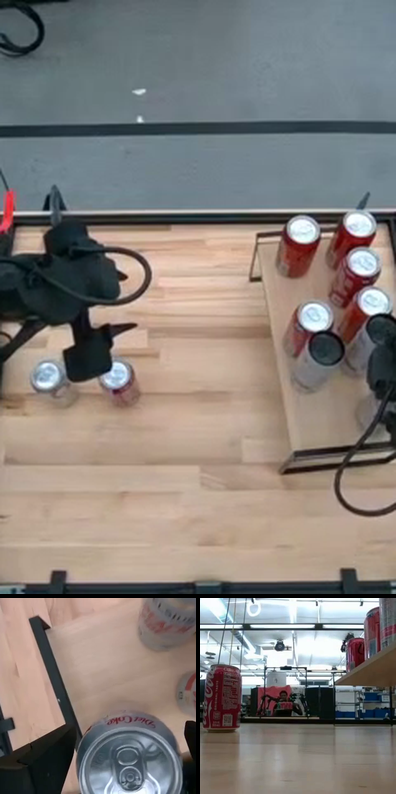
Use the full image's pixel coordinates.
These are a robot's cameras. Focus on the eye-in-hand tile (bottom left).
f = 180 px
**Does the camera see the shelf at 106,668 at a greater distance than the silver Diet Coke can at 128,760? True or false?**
true

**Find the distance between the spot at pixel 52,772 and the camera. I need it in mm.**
about 78 mm

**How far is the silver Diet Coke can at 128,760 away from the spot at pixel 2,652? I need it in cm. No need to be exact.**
about 38 cm

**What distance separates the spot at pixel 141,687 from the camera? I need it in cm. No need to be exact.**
about 21 cm

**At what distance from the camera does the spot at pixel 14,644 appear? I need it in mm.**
about 378 mm

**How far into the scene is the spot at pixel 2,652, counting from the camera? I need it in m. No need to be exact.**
about 0.38 m

